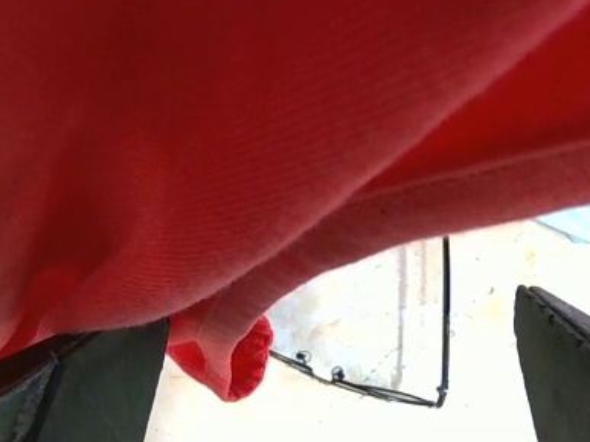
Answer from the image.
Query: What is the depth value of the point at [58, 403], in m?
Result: Looks like 0.096 metres.
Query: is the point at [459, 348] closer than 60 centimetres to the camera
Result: yes
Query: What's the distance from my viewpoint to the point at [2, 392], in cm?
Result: Estimated at 8.5 centimetres.
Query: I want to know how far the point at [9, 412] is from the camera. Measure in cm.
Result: Maybe 8.3 centimetres.
